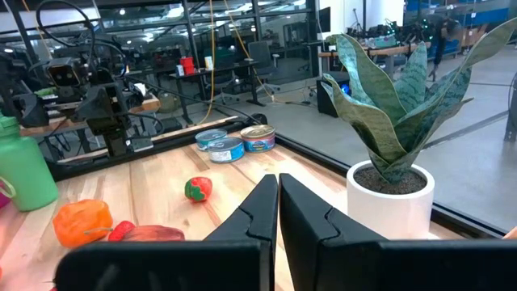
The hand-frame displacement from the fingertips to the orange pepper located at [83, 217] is 25.8 cm to the left, 17.2 cm down and 21.4 cm forward.
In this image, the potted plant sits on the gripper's right.
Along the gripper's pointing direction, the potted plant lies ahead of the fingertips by 15.8 cm.
